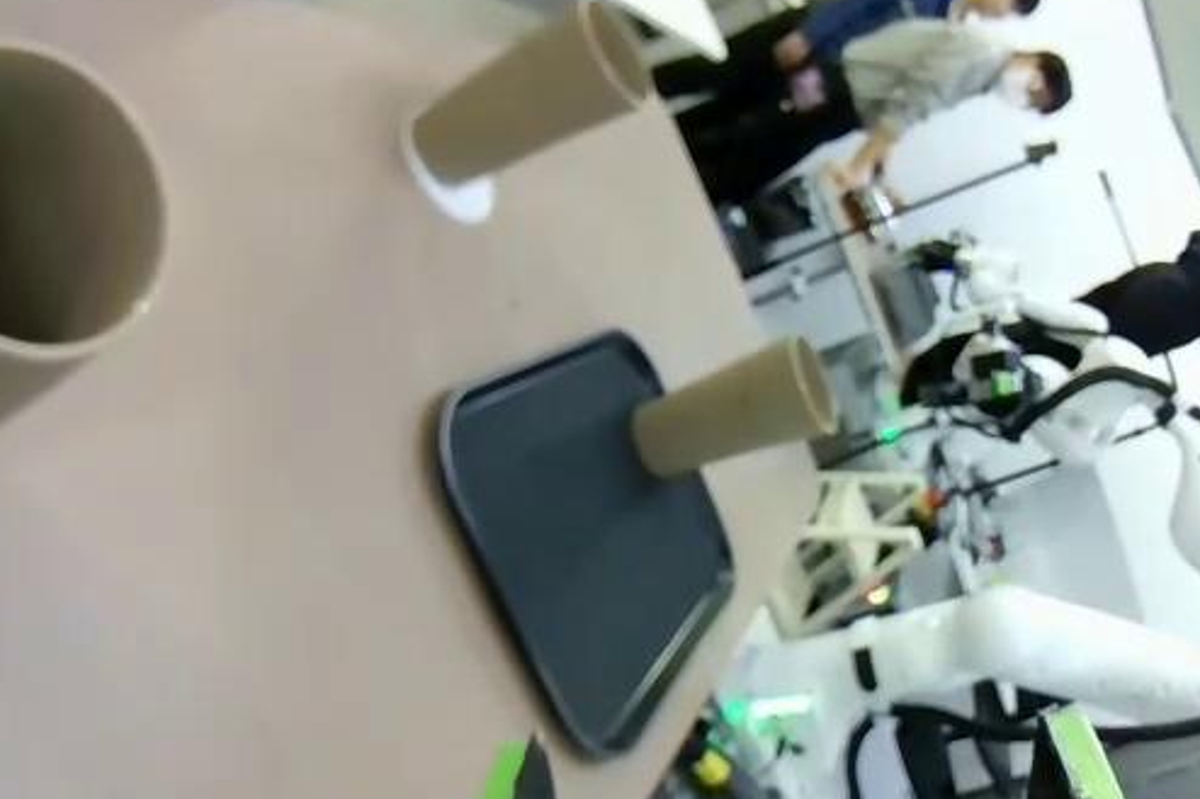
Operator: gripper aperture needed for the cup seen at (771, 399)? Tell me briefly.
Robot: A grasp on the cup seen at (771, 399) requires a jaw opening of about 2.6 in.
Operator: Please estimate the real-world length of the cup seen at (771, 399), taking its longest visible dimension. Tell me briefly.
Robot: Tip to tip, the cup seen at (771, 399) measures about 6.7 in.
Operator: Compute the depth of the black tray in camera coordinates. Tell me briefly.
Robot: Measured from the camera, the black tray is 25.5 in away.
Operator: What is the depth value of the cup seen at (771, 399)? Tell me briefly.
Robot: In this image, the depth of the cup seen at (771, 399) is roughly 27.4 in.
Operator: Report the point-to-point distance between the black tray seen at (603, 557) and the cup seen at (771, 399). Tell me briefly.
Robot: Straight-line distance, the black tray seen at (603, 557) to the cup seen at (771, 399): 7.1 in.
